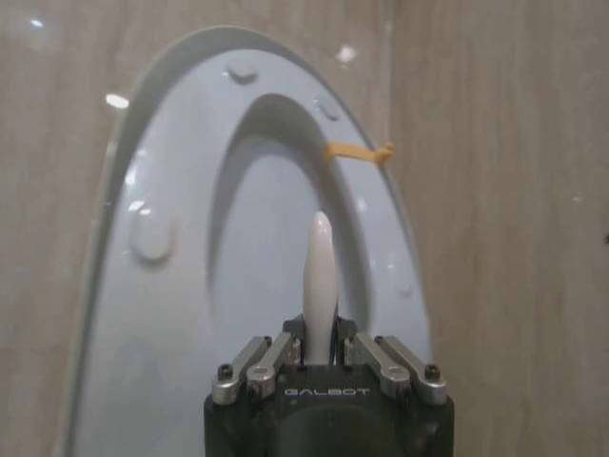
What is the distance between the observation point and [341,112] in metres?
0.44

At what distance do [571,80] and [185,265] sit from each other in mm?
678

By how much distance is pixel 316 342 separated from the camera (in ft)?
0.60

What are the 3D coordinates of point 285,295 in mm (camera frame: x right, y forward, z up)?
(-26, 382, -55)

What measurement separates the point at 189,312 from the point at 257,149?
185 millimetres

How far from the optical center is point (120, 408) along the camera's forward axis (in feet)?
0.80

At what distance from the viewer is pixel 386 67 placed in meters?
0.99

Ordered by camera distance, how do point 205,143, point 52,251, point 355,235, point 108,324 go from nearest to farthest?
1. point 108,324
2. point 205,143
3. point 355,235
4. point 52,251

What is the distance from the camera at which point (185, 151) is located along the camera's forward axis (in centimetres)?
30.7

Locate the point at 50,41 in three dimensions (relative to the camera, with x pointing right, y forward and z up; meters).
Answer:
(-0.448, 0.537, 0.257)

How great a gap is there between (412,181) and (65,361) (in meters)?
0.80

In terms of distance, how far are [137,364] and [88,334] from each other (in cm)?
4.0

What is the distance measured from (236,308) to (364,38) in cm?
85.1

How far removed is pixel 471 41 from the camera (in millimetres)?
728

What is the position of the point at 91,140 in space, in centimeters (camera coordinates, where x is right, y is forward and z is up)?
(-38.5, 54.9, 12.9)

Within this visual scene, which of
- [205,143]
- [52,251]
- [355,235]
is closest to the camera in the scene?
[205,143]

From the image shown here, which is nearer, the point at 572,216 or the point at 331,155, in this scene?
the point at 331,155

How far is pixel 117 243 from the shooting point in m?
0.26

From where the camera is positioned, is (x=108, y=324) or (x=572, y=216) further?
(x=572, y=216)

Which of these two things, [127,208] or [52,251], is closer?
[127,208]

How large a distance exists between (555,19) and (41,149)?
93.8 centimetres

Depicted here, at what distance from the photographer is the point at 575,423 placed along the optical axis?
0.48m

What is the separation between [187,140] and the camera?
1.027ft
